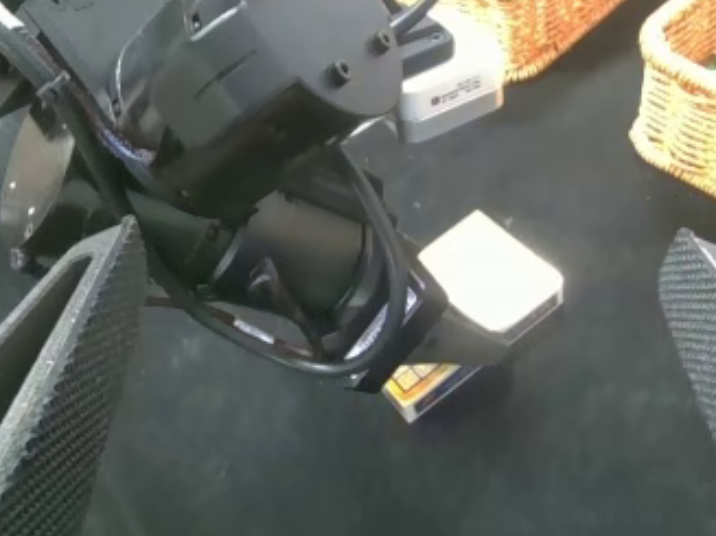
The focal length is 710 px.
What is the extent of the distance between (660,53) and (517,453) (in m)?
0.192

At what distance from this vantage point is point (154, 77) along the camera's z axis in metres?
0.180

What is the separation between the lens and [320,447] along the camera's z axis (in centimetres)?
32.8

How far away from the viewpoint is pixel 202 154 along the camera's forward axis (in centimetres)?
18.7

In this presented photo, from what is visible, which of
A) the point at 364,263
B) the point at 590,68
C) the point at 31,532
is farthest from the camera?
the point at 590,68

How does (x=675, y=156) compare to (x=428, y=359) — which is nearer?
(x=428, y=359)

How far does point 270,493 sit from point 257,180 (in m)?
0.173

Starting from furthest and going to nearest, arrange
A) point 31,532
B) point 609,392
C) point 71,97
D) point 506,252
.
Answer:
point 506,252, point 609,392, point 71,97, point 31,532

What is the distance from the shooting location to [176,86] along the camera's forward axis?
178mm

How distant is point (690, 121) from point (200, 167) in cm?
25.4

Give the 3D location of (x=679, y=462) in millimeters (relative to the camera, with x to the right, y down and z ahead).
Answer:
(129, 78, 284)

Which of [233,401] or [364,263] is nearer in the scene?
[364,263]

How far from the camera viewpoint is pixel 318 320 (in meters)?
0.264

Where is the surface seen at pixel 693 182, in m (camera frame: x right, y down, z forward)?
(0.169, -0.043, 0.361)

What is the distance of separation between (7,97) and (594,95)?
1.036 feet

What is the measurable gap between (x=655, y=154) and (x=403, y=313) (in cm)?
20.0

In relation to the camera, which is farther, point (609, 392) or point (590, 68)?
point (590, 68)

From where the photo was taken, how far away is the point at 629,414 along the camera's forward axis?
30.1cm

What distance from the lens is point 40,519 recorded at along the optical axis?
83mm

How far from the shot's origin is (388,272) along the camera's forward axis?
0.251 m

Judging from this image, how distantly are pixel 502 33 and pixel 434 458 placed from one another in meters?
0.243

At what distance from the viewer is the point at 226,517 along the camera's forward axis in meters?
0.319

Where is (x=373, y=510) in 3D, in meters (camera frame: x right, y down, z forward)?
(0.007, 0.105, 0.305)
